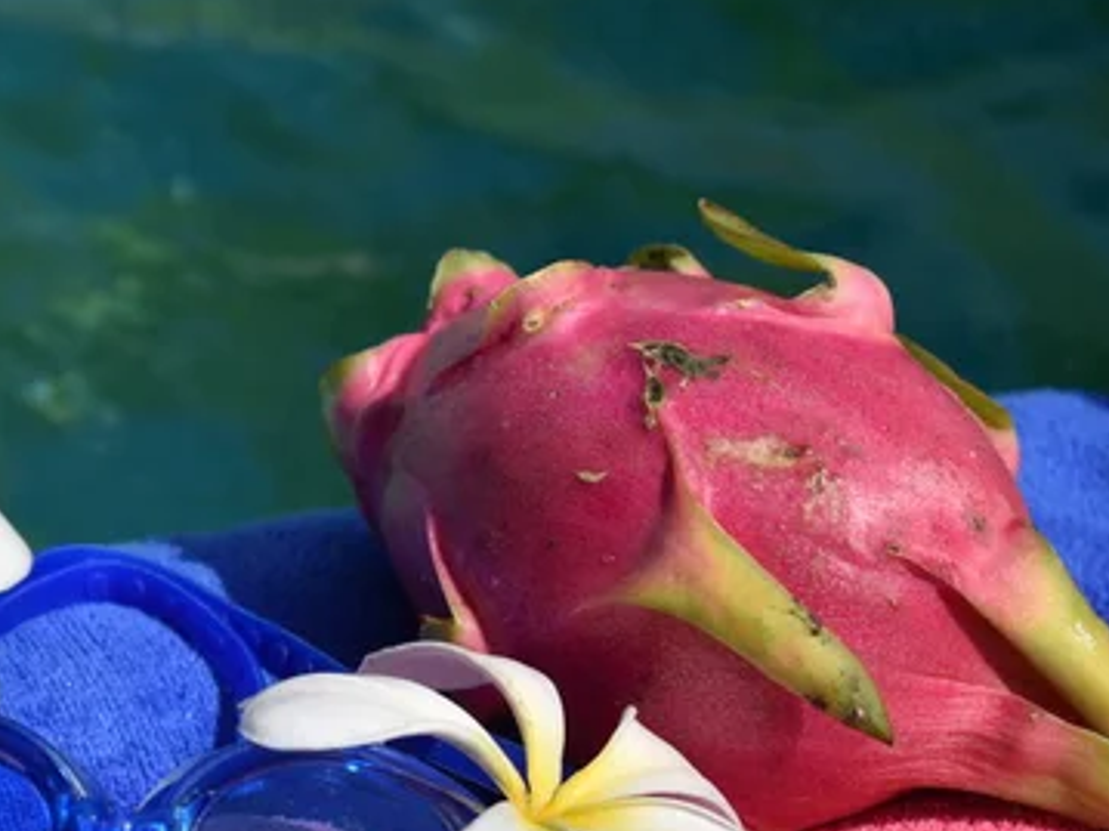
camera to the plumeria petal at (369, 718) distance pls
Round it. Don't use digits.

Forty-seven centimetres

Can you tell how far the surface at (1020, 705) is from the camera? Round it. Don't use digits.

Fifty-one centimetres

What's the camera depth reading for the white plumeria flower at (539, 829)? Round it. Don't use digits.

Forty-seven centimetres

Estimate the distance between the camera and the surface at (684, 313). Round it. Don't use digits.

Fifty-three centimetres

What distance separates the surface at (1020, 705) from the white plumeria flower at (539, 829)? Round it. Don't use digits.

Nine centimetres

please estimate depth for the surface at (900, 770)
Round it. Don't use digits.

Fifty-one centimetres

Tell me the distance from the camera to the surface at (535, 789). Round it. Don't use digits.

Forty-seven centimetres

